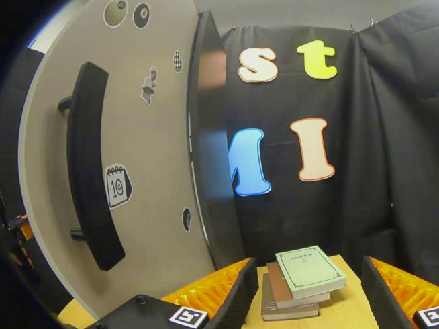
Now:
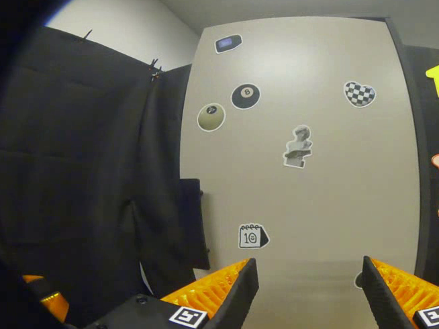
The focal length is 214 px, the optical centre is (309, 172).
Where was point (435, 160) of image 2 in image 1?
[293, 126]
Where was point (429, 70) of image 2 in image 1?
[302, 46]
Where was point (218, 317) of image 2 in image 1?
on the gripper
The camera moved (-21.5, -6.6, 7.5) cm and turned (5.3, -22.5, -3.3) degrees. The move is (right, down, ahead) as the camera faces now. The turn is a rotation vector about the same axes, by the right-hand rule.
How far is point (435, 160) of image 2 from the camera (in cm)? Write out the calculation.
Same point in image 1: (293, 126)
Lens distortion: too large to triangulate
Depth by eye ≈ 71.9 cm
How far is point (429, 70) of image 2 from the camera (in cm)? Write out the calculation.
Same point in image 1: (302, 46)
Lens distortion: too large to triangulate
Depth by eye ≈ 75.5 cm
